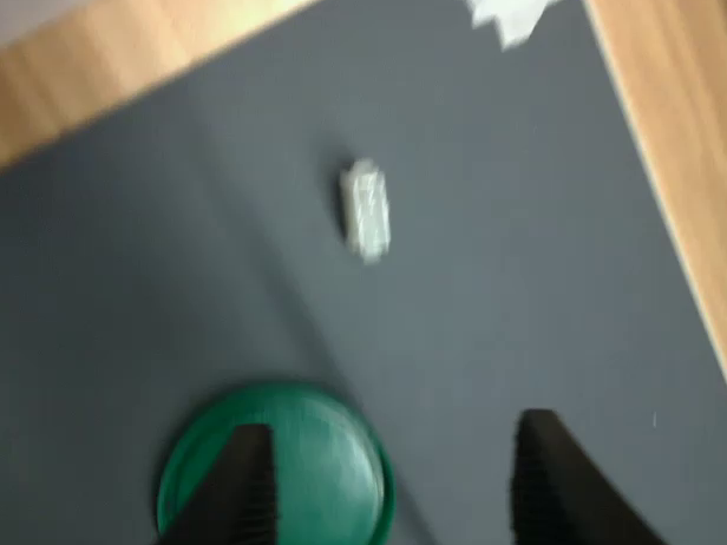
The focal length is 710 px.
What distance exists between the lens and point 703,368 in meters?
0.31

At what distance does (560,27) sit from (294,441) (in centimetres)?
18.2

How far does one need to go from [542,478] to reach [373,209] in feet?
0.55

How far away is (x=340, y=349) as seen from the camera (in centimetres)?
26.7

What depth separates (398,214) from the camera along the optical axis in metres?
0.27

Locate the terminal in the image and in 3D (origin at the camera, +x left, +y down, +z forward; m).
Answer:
[367,211], at (-0.001, -0.021, 0.252)

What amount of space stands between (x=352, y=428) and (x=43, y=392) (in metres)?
0.11

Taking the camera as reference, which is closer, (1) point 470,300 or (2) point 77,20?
(2) point 77,20

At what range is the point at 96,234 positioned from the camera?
0.24 metres

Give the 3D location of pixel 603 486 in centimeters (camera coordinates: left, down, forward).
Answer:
(-3.0, 2.7, 9.0)

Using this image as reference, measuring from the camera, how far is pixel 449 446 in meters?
0.28

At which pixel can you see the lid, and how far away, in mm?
(322,465), 269 mm

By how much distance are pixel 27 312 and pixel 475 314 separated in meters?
0.16

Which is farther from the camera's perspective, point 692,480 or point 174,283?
point 692,480

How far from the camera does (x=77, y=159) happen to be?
0.24 metres

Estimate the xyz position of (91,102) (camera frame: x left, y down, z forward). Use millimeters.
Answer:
(88, -55, 234)

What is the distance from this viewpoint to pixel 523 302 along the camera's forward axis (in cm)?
28.2

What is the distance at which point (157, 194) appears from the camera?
24.3 centimetres
